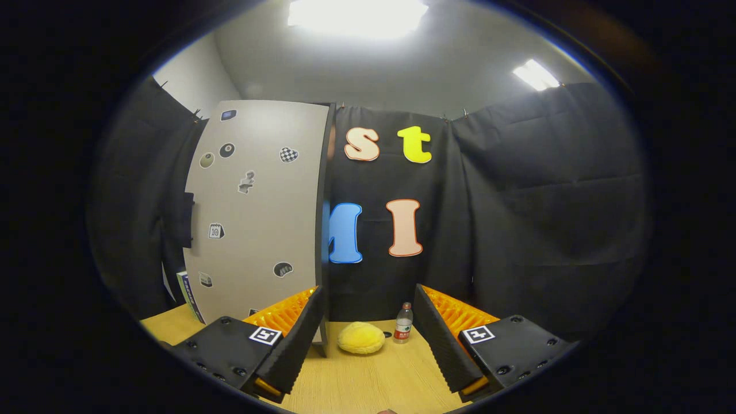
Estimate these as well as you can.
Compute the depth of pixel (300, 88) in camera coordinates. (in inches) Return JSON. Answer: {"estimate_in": 52.0}
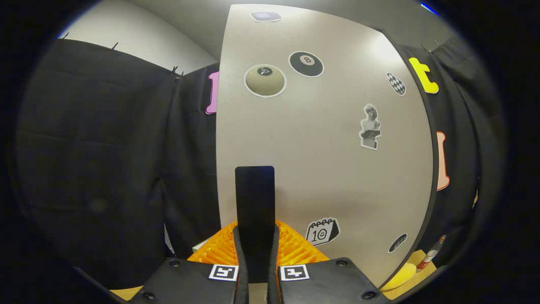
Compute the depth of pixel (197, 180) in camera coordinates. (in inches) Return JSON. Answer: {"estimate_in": 32.1}
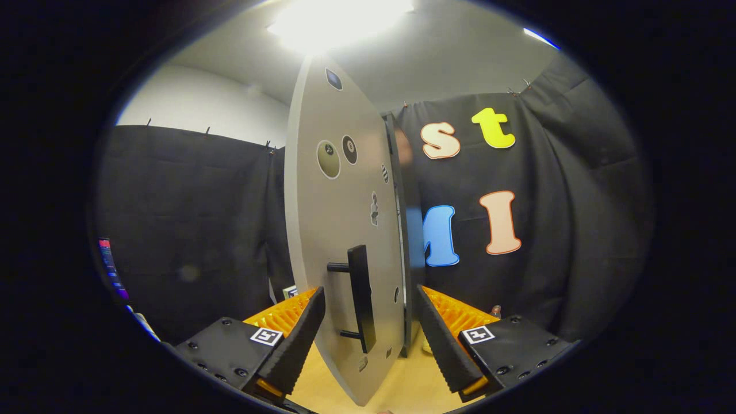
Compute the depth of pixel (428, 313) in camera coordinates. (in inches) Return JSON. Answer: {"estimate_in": 4.2}
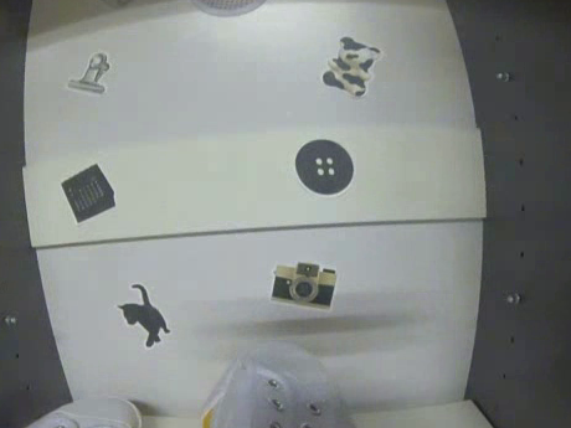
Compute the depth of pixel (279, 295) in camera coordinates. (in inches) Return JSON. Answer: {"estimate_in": 10.7}
